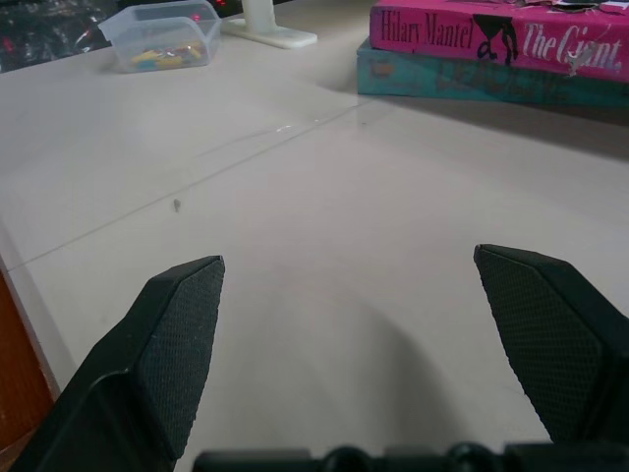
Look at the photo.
What's the camera depth reading for the spot at pixel column 335, row 399? No need to be exact.
Answer:
0.12 m
Need to know if the spot at pixel column 397, row 97 is further from the camera than the spot at pixel column 189, row 394. Reply YES or NO.
Answer:
YES
In this photo, does the spot at pixel column 487, row 251 lie less than 0.071 m from the point the shot was taken from? Reply YES or NO.
Answer:
NO
ok so the spot at pixel column 223, row 159 and the spot at pixel column 198, row 327, which one is further away from the camera in this shot
Answer:
the spot at pixel column 223, row 159
Give me the direct distance from the spot at pixel column 397, row 97 to the spot at pixel column 255, row 397. No need to be exact.
Answer:
0.26 m
The spot at pixel column 255, row 397 is how far from the camera? No need to be exact.
Answer:
0.12 m
distance from the spot at pixel column 198, row 327 to the spot at pixel column 335, row 399? No need to be exact.
Answer:
0.05 m
What's the straight distance from the spot at pixel column 189, row 394 over to the spot at pixel column 223, row 159? No need to be exact.
Answer:
0.19 m
